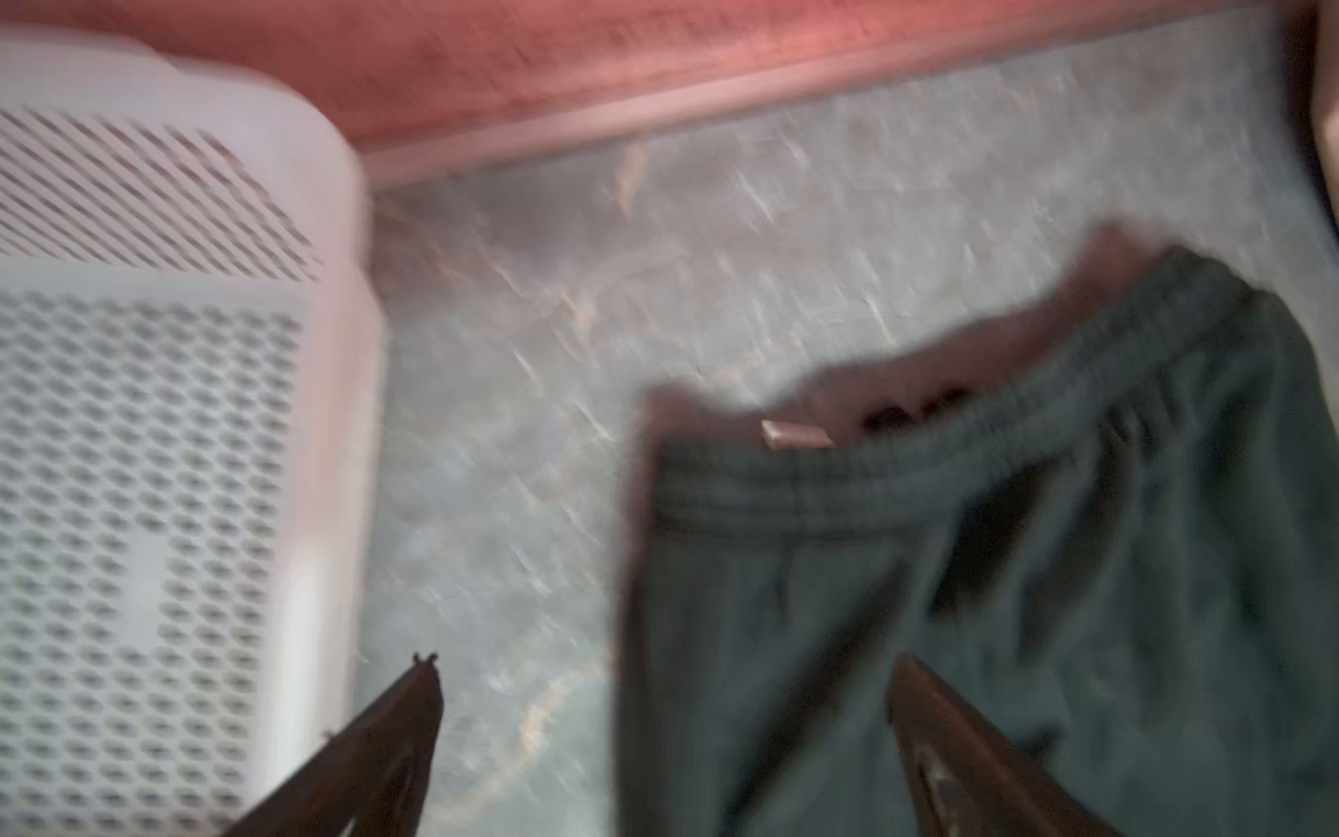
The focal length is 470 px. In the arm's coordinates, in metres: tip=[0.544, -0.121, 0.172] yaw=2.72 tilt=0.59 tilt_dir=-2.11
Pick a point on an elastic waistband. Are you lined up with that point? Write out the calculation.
Elastic waistband: pixel (727, 486)
Where the gripper would land: (637, 555)
Offset right in the image ~ 0.044 m
Offset up in the image ~ 0.034 m
Image right, in the arm's axes = (cos(yaw), sin(yaw)) = (cos(2.72), sin(2.72)) = (-0.912, 0.409)
Image up, in the arm's axes = (-sin(yaw), cos(yaw)) = (-0.409, -0.912)
Move = offset right * image right + offset up * image up = 0.044 * (-0.912, 0.409) + 0.034 * (-0.409, -0.912) = (-0.054, -0.013) m
Target = tip + move = (0.544, -0.121) + (-0.054, -0.013) = (0.490, -0.134) m
Length of the move = sqrt((-0.054)**2 + (-0.013)**2) = 0.056 m
Lined up (within 0.02 m)? 0.056 >= 0.02, so no
